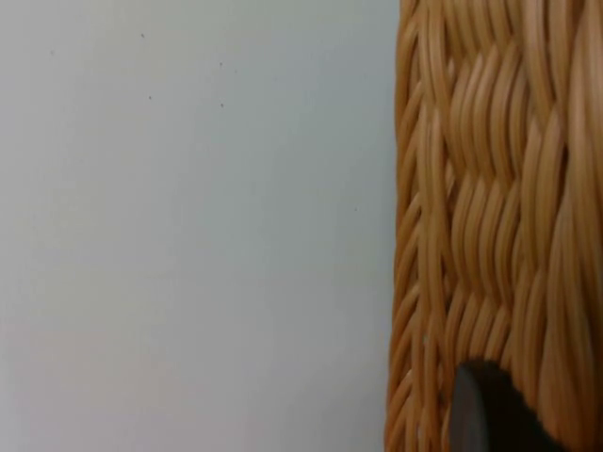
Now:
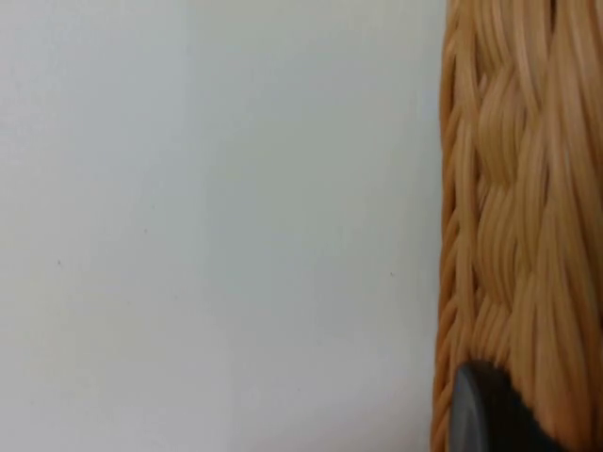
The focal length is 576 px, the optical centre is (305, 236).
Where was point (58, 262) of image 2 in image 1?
out of view
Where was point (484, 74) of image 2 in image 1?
moved
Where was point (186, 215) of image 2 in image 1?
out of view
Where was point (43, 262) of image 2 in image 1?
out of view
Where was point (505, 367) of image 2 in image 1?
on the gripper
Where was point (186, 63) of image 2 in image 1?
out of view
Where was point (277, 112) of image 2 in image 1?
out of view
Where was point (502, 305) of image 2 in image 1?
moved
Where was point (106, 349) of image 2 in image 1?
out of view
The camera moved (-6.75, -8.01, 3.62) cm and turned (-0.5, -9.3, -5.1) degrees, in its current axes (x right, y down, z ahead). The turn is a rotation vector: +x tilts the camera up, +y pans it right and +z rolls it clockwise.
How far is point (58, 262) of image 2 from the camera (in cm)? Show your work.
Same point in image 1: out of view, so can't triangulate
Estimated depth ≈ 14.0 cm
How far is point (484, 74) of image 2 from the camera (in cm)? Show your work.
Same point in image 1: it moved, so can't triangulate
Estimated depth ≈ 11.5 cm
